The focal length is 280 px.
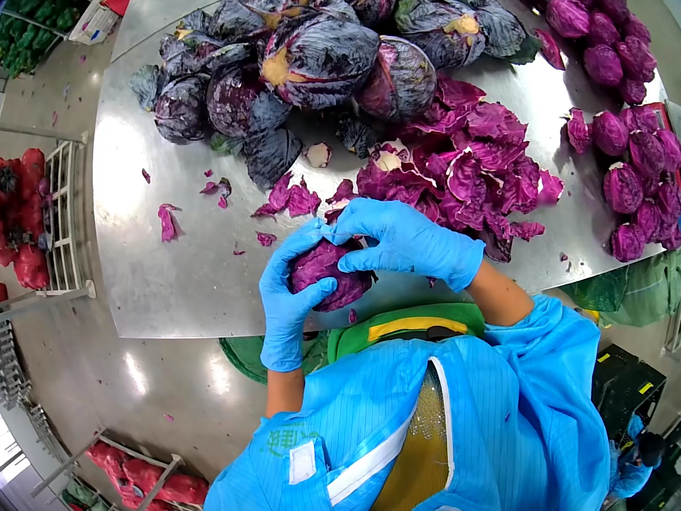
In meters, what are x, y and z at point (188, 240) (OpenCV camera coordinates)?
(-0.281, -0.027, 0.464)

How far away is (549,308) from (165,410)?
7.349 ft

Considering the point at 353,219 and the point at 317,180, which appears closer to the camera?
the point at 353,219

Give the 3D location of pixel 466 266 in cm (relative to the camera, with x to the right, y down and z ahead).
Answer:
(12.5, 1.1, 25.9)

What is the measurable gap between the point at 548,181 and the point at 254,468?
587mm

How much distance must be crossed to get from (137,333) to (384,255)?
0.60 meters

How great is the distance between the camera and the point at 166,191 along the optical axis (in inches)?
18.08

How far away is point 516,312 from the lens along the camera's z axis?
0.892 ft

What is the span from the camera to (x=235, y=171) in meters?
0.45

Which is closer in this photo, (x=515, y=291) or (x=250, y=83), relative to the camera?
(x=515, y=291)

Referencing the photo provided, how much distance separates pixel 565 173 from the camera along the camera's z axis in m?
0.39

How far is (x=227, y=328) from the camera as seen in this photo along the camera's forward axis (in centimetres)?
48.0

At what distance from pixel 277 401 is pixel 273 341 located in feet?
0.31

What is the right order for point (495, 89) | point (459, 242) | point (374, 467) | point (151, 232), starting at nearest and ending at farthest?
point (374, 467), point (459, 242), point (495, 89), point (151, 232)

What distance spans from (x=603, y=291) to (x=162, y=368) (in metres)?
2.40

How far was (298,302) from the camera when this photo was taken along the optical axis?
1.031 feet

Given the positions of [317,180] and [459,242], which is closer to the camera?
[459,242]

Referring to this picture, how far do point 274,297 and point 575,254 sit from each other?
0.55m

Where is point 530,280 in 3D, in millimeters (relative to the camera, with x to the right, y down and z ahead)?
(344, 46, 422)

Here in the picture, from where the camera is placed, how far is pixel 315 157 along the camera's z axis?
0.43 meters

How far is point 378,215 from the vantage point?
0.27 metres

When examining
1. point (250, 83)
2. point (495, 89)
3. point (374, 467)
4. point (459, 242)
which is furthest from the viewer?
point (495, 89)

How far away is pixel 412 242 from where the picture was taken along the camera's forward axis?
0.26m
